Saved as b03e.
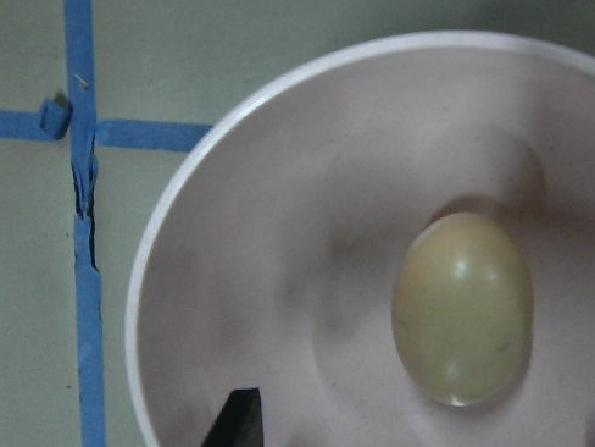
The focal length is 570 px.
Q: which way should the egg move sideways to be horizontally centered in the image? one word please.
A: Left.
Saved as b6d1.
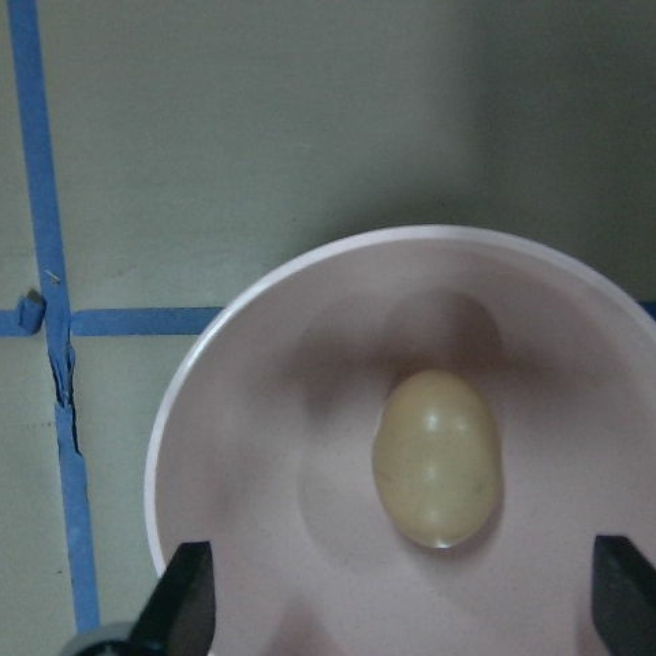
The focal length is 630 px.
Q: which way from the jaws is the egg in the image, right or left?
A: Right.
